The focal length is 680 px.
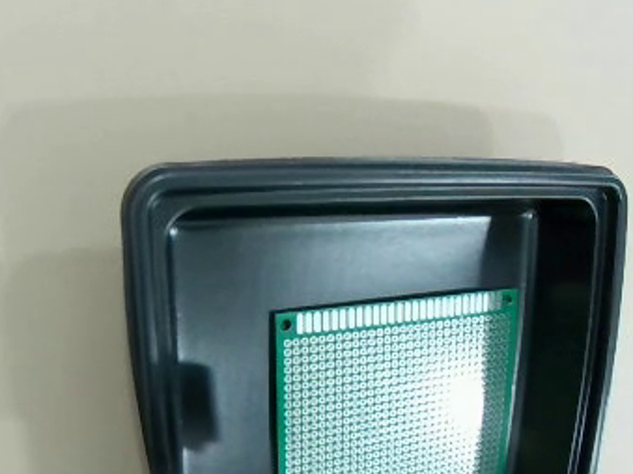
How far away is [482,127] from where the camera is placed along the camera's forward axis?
199mm

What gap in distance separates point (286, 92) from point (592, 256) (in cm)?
9.8

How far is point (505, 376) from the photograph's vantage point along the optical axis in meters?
0.211

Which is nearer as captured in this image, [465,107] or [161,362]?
[161,362]

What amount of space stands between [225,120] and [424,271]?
0.071 meters

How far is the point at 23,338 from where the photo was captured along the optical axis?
0.496 feet

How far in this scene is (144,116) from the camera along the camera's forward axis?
158 mm

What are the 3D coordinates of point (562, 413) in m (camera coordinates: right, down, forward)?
(0.078, 0.052, 0.195)

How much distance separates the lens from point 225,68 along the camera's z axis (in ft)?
0.542

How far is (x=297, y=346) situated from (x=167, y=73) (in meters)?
0.078

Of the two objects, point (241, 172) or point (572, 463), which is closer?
point (241, 172)

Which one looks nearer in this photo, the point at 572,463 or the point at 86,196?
the point at 86,196

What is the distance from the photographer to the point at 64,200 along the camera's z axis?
5.99 inches

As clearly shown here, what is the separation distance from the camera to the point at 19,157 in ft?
0.482

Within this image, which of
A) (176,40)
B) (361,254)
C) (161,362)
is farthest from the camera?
(361,254)

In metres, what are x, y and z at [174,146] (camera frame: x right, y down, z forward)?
(-0.034, -0.023, 0.162)

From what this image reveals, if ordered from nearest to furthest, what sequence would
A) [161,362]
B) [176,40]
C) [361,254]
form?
[161,362]
[176,40]
[361,254]

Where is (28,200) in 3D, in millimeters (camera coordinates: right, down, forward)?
(-67, -10, 149)

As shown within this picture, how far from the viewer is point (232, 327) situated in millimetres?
170

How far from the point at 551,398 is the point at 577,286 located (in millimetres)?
37

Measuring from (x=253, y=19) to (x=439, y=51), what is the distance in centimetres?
5.6

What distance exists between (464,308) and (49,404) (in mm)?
121

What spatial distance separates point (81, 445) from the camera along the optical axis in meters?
0.160
